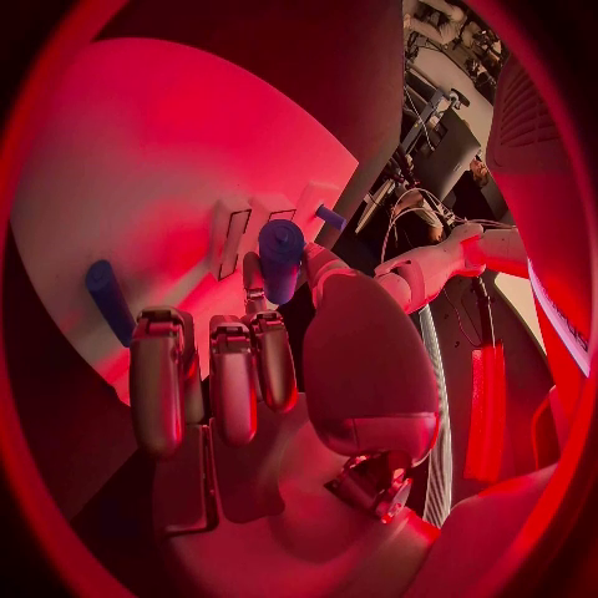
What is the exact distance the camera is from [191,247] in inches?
3.89

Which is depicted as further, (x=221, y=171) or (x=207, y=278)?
(x=207, y=278)

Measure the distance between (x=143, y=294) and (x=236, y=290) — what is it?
0.122m

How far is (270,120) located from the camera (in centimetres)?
8.2

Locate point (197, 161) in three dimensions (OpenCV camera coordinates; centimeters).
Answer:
(-4.9, -5.6, 6.6)

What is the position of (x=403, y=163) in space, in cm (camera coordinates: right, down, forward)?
(47.3, -47.0, 54.7)

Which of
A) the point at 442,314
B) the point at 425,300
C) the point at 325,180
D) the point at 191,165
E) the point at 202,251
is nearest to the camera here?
the point at 191,165

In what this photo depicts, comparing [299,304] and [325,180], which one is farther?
[299,304]

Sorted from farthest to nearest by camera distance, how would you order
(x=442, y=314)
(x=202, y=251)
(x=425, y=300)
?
(x=442, y=314)
(x=425, y=300)
(x=202, y=251)

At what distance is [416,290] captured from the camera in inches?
12.36

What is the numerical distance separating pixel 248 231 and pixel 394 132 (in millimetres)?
476

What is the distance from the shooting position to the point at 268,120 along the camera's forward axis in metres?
0.081

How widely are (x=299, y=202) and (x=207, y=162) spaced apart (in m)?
0.128

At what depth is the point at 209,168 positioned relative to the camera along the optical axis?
75 millimetres

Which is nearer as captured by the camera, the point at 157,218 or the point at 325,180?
the point at 157,218

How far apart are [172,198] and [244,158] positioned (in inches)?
1.89

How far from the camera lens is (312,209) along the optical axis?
216 millimetres

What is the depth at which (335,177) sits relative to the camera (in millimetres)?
223

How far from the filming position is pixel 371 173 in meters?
0.416

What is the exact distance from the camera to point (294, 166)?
13.3 cm

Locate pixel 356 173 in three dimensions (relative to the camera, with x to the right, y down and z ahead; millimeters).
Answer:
(133, -213, 305)

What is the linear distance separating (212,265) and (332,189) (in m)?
0.201

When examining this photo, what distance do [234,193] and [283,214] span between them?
1.78 inches
